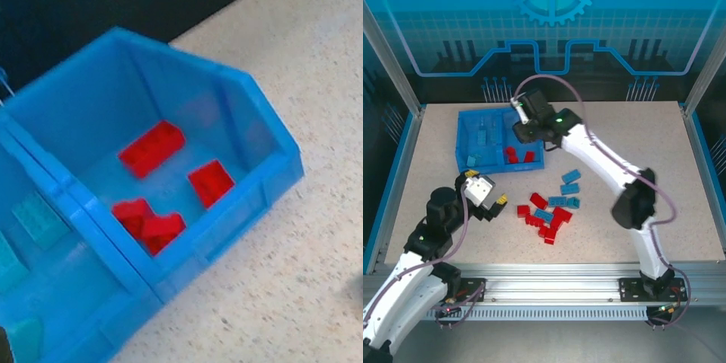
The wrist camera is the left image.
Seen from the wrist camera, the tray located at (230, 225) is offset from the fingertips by 0.8 centimeters right.
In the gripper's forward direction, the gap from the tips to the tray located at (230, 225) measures 21.3 centimeters.
